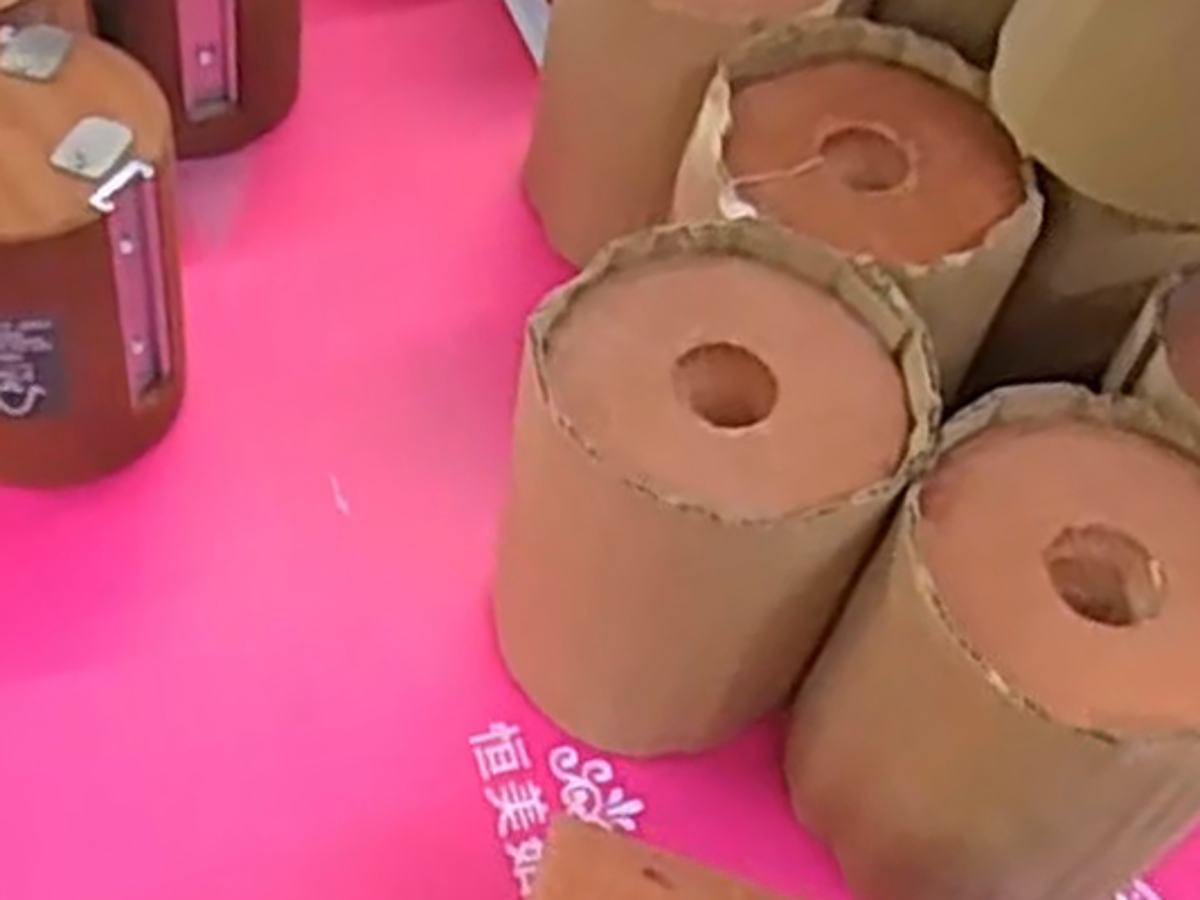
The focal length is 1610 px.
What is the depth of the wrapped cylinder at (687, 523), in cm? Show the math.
Edge pixels: (707, 222), (707, 750)
Physical size ~ 12.7 cm
Size in the image = 750 - 222 = 528 px
Distance from the camera = focal length * physical size / size in the image = 1610 * 12.7 / 528 = 38.7 cm
